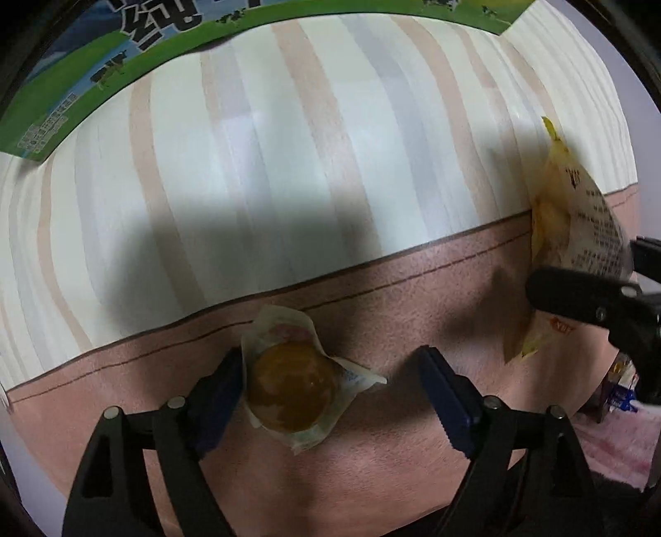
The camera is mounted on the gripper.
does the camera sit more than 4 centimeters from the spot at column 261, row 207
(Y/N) Y
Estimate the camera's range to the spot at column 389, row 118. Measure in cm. 9.2
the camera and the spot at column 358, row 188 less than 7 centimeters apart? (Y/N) N
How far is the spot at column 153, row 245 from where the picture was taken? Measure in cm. 8.8
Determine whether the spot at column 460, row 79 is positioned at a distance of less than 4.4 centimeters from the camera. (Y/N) N
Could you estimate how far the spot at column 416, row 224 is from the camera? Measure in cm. 10.5
